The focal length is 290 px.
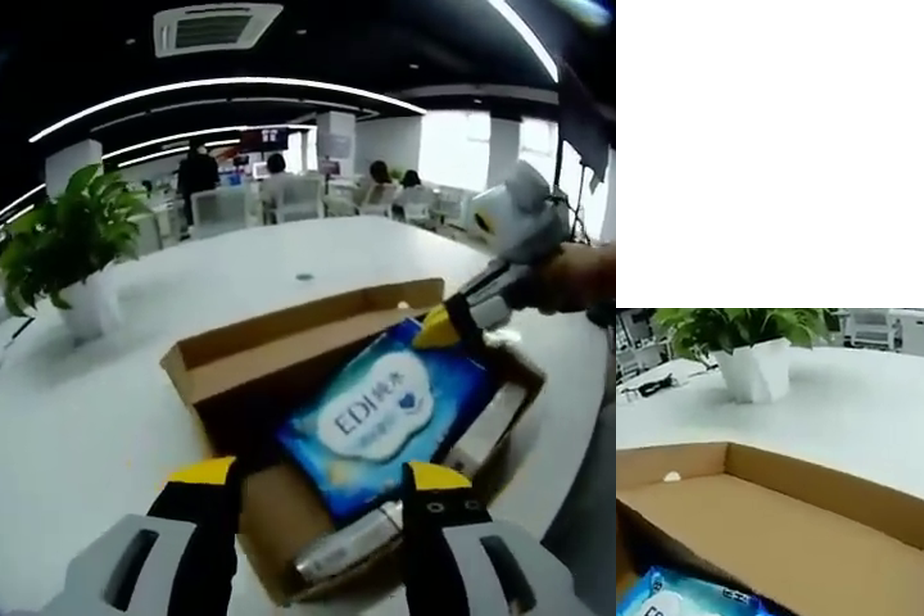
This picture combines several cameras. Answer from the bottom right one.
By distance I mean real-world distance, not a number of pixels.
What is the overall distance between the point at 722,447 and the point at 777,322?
0.306m

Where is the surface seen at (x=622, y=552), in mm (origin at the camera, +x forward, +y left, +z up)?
(255, 149, -85)

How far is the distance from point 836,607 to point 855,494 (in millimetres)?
146

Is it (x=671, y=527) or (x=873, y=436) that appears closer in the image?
(x=671, y=527)

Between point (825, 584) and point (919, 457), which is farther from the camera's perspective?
point (919, 457)

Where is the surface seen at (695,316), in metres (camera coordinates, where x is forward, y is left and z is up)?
(0.514, 0.139, 0.296)

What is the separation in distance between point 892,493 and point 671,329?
537 mm

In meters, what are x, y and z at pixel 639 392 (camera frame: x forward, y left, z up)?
(0.958, 0.456, 0.270)

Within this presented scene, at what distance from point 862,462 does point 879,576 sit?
220mm

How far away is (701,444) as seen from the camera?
32.7cm

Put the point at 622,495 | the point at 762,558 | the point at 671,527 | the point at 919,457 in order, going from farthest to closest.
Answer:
the point at 919,457, the point at 622,495, the point at 671,527, the point at 762,558

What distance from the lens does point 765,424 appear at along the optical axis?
20.14 inches

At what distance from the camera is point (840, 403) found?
0.539 meters

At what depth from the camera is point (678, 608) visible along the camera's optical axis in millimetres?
145

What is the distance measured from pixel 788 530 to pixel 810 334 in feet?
1.545

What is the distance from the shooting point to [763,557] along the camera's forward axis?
162mm

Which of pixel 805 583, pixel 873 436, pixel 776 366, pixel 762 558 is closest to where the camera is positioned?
pixel 805 583

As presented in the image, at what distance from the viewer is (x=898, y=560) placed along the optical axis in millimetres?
187

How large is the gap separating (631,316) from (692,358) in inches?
253.84

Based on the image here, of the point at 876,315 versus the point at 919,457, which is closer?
the point at 919,457

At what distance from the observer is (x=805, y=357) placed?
0.931m

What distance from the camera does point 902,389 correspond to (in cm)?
56.7

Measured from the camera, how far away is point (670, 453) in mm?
296
